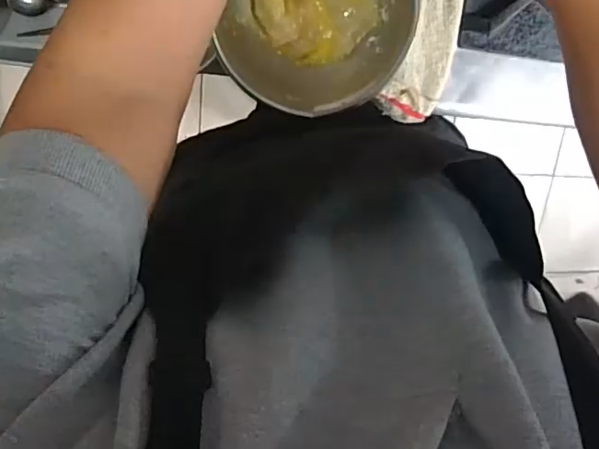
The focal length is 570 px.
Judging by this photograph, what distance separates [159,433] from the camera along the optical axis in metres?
0.180

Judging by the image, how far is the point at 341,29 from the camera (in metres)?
0.469

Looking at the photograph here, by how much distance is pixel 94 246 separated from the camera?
0.210m

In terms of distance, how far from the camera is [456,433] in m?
0.201

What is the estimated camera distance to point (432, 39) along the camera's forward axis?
49.8cm

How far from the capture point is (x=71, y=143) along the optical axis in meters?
0.220

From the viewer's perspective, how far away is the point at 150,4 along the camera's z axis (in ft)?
0.790

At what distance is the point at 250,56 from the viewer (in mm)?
450

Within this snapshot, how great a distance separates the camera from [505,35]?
0.497 m
